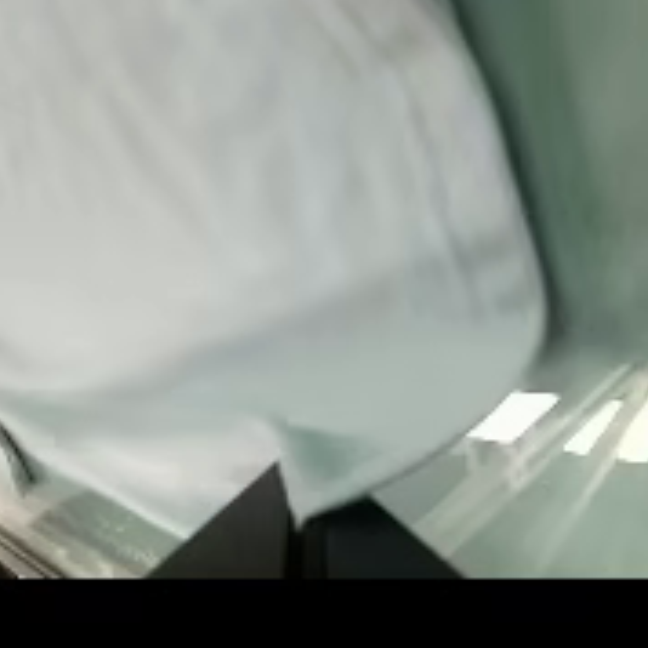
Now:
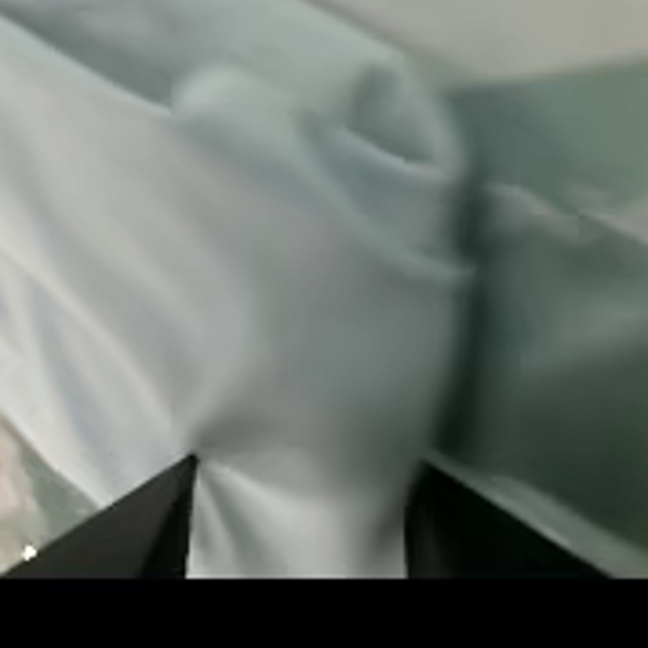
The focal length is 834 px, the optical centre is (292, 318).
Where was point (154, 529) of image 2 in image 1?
on the gripper
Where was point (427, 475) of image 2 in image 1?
moved
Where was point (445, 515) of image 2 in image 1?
on the gripper
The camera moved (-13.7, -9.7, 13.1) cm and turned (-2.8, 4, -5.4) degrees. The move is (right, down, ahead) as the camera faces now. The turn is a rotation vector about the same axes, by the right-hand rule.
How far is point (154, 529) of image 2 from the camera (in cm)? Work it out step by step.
In image 1: it moves with the camera, so can't triangulate
Estimated depth: about 15.5 cm
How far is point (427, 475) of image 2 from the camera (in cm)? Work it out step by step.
In image 1: it moved, so can't triangulate
Estimated depth: about 16.5 cm
